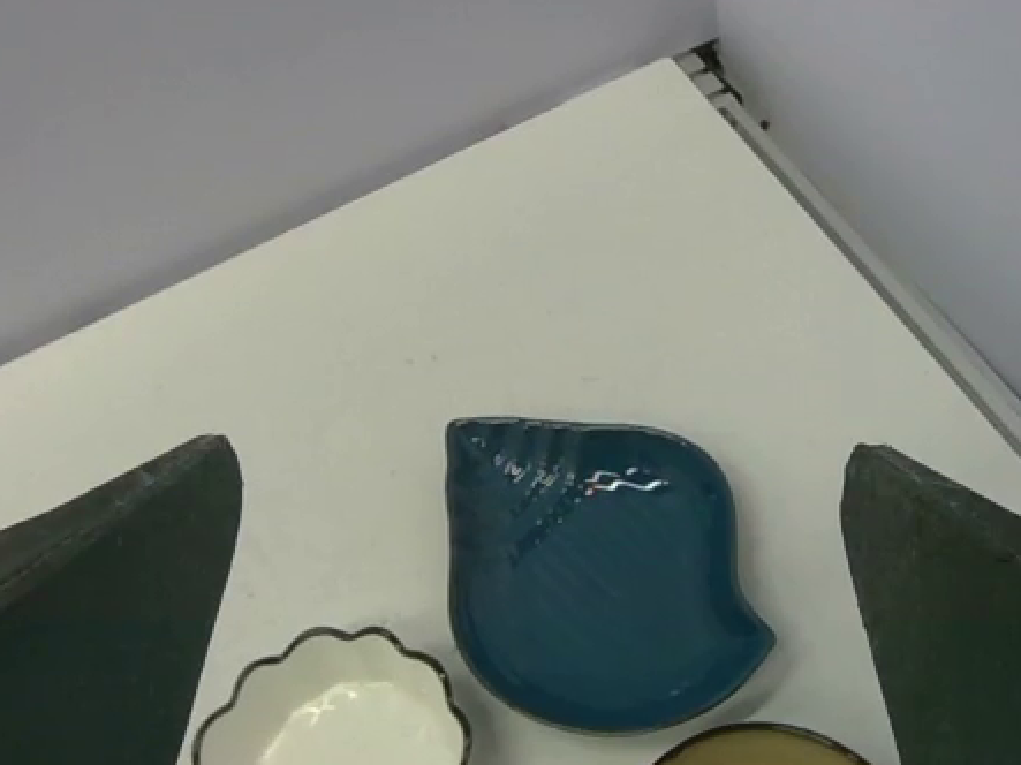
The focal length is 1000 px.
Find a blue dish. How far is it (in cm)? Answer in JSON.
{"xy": [616, 637], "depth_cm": 49.8}
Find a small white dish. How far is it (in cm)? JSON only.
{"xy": [330, 752], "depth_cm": 50.2}
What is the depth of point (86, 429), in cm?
67.5
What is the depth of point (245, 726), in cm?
49.7
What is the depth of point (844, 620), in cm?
49.3
